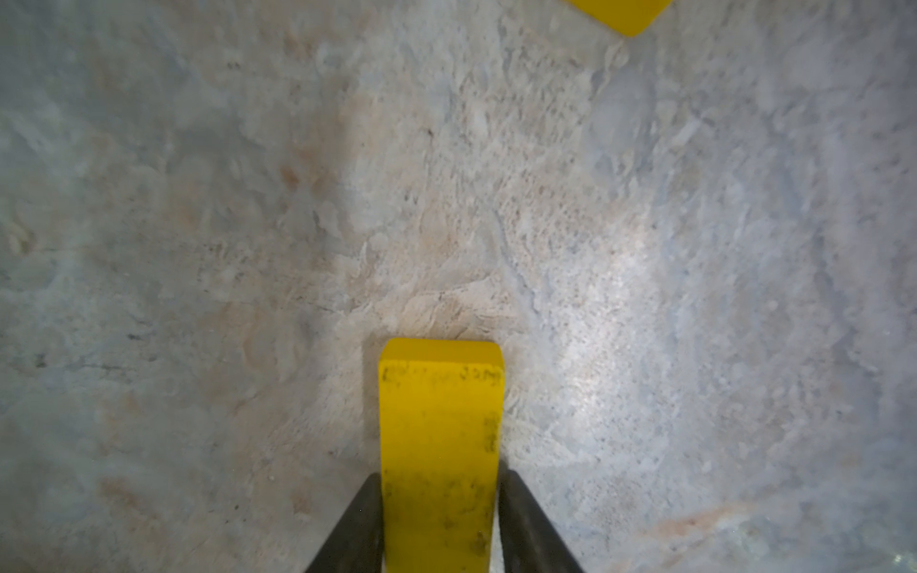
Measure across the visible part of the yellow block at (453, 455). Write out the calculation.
Real size ≈ 2.9 cm
Opposite edges: (381, 455), (498, 455)
Size in the image = 498 − 381 = 117 px
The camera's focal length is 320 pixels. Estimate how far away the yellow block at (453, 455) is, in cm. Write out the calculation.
Depth = focal length × real size ÷ size in the image = 320 × 2.9 ÷ 117 = 7.9 cm
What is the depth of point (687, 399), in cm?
8.7
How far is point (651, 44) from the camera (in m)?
0.067
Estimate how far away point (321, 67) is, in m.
0.071
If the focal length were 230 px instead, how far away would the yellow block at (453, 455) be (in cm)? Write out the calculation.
Depth = focal length × real size ÷ size in the image = 230 × 2.9 ÷ 117 = 5.7 cm
